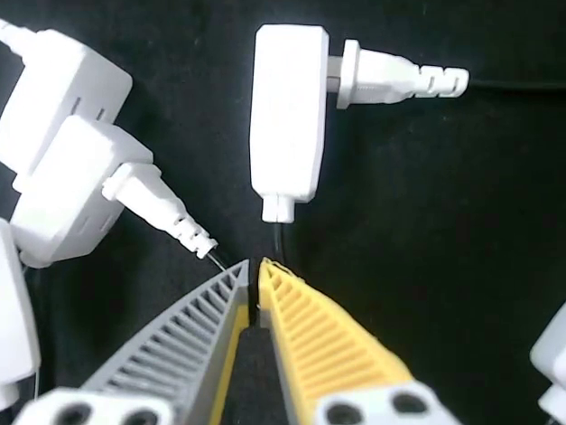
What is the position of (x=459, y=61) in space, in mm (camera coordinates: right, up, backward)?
(56, 48, -133)

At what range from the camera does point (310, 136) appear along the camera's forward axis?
10.9 centimetres

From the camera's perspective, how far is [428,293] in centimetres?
13.0

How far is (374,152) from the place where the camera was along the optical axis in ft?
0.448

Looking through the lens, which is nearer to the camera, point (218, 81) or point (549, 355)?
point (549, 355)

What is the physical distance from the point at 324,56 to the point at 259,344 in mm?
93

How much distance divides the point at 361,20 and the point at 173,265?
10.8 centimetres

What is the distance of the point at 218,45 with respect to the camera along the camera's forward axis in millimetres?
152

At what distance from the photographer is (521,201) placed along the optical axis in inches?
4.98

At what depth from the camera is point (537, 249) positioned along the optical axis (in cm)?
12.5

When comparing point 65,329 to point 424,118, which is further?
point 65,329

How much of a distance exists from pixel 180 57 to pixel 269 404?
12.8 centimetres

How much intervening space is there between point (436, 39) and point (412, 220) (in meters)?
0.060

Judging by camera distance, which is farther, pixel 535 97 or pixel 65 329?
pixel 65 329

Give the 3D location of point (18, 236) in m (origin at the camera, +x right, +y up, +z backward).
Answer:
(-0.085, -0.008, -0.131)

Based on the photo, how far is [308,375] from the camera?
0.083 m

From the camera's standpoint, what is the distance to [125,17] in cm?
16.1

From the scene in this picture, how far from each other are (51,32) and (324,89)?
0.097 metres

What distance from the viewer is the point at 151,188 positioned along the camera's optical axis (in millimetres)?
133

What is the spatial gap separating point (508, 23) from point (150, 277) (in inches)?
5.80

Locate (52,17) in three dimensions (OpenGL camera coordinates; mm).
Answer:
(-96, 81, -169)
